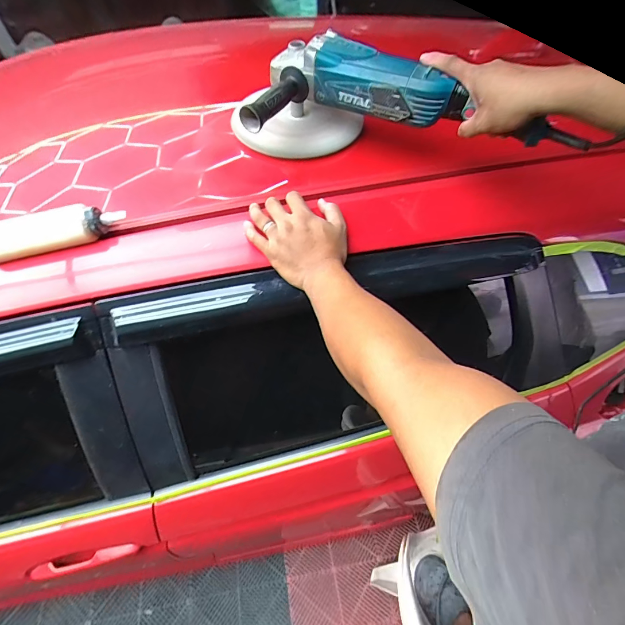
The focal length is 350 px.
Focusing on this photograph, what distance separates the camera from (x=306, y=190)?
0.587 m

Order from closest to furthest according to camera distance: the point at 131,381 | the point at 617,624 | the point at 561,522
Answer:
the point at 617,624 < the point at 561,522 < the point at 131,381

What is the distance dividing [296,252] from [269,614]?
1592 millimetres

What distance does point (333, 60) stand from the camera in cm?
55.2

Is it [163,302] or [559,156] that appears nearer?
[163,302]

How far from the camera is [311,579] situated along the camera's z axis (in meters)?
1.459

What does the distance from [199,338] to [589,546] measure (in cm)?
49.7

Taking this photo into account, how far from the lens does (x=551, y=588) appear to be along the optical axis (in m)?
0.145

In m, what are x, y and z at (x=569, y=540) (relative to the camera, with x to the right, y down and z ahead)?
(0.110, 0.097, 0.150)

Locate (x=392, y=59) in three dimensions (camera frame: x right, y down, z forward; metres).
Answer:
(0.119, -0.377, 0.525)

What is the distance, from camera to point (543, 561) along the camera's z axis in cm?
15.1

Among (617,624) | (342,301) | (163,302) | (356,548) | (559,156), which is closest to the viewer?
(617,624)

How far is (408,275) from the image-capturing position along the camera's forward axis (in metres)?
0.559

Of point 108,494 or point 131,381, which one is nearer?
point 131,381

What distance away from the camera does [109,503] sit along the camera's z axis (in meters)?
0.724

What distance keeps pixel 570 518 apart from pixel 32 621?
210.6cm

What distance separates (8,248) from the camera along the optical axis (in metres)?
0.499

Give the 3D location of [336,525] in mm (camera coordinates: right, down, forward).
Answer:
(72, 655, 1076)

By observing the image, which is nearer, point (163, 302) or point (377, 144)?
point (163, 302)

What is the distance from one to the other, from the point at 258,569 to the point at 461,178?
1.646 m

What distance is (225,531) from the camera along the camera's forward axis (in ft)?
2.771

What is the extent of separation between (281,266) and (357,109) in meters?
0.291

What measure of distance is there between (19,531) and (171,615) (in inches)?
40.00
